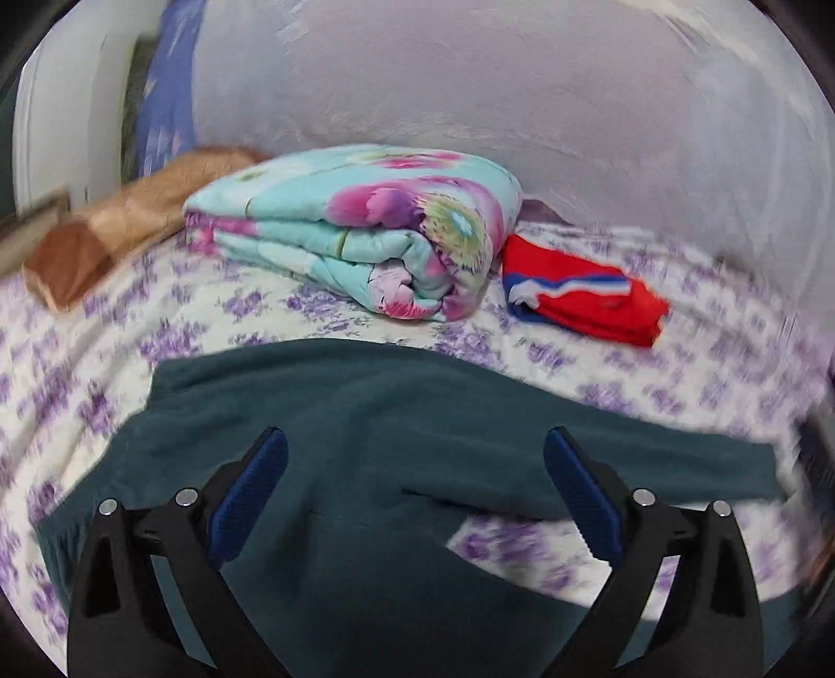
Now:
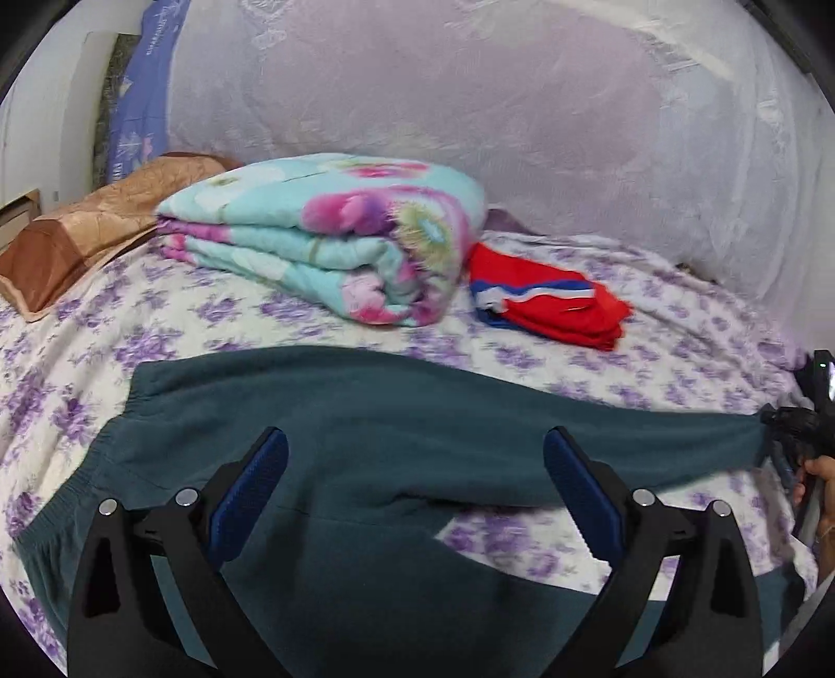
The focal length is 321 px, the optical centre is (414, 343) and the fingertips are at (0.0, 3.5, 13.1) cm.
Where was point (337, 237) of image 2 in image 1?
[364, 230]
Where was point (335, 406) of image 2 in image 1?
[351, 403]
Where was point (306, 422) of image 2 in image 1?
[321, 420]
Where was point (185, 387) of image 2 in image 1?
[205, 383]
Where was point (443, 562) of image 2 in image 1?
[451, 568]
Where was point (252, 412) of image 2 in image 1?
[270, 409]
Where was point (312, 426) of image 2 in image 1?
[327, 424]
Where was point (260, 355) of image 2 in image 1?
[281, 350]
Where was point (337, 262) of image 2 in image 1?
[365, 256]
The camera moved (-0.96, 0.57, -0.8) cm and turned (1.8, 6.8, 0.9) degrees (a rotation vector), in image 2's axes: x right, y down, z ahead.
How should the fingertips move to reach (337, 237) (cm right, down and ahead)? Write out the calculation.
Match in image 1: (364, 230)
Lens distortion: too large to triangulate
Depth by eye ≈ 30.5 cm
Right of the camera ≈ -7.8 cm
Down from the camera ≈ -10.7 cm
Offset = (right, down, depth) − fingertips = (-7.8, -10.7, 30.5) − (0.0, 3.5, 13.1) = (-7.8, -14.2, 17.4) cm
Between the fingers? no
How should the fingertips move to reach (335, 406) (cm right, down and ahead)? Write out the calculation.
Match in image 1: (351, 403)
Lens distortion: too large to triangulate
Depth by eye ≈ 20.1 cm
Right of the camera ≈ -5.2 cm
Down from the camera ≈ 4.1 cm
Offset = (right, down, depth) − fingertips = (-5.2, 4.1, 20.1) − (0.0, 3.5, 13.1) = (-5.2, 0.6, 7.0) cm
Between the fingers? no
